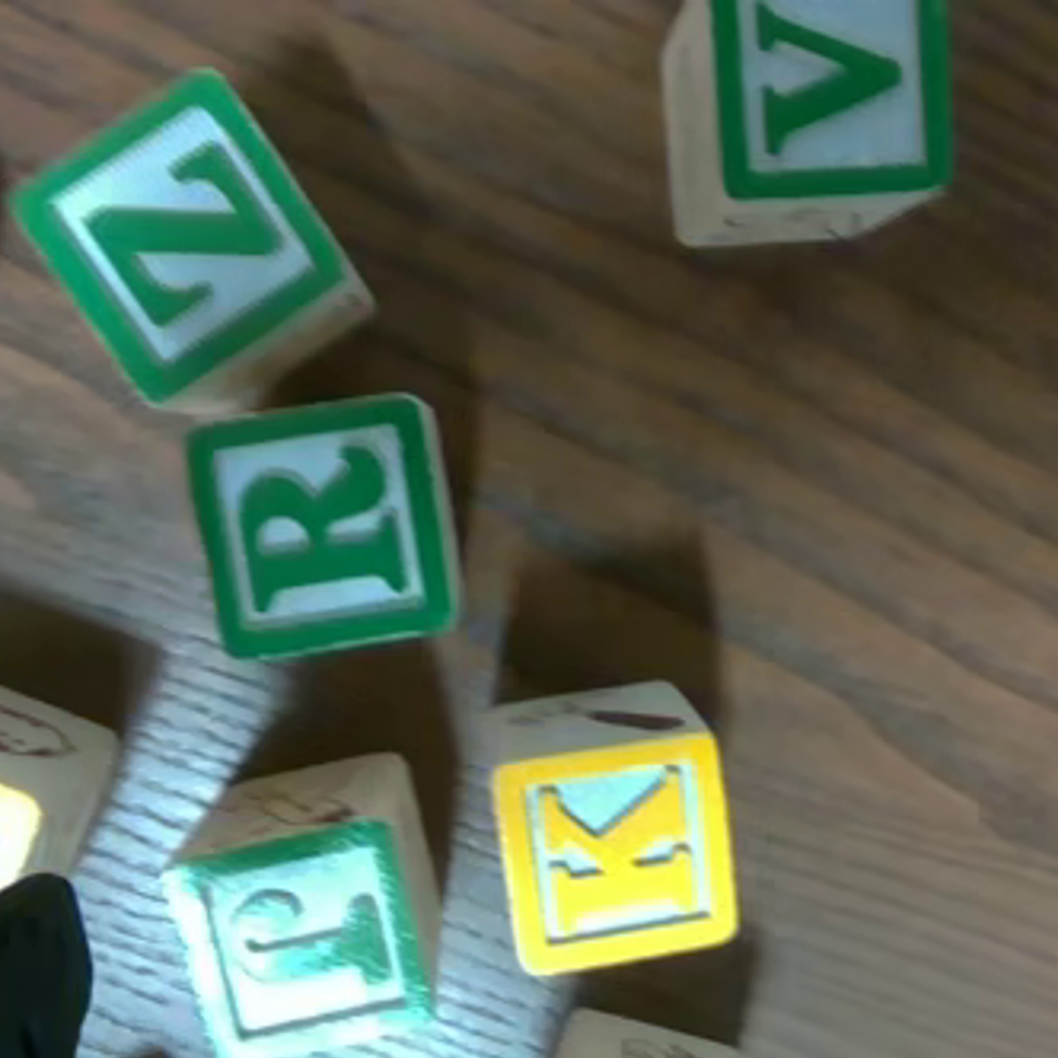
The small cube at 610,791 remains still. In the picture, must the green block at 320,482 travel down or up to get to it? down
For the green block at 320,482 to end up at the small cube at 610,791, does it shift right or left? right
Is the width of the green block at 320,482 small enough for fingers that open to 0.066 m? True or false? true
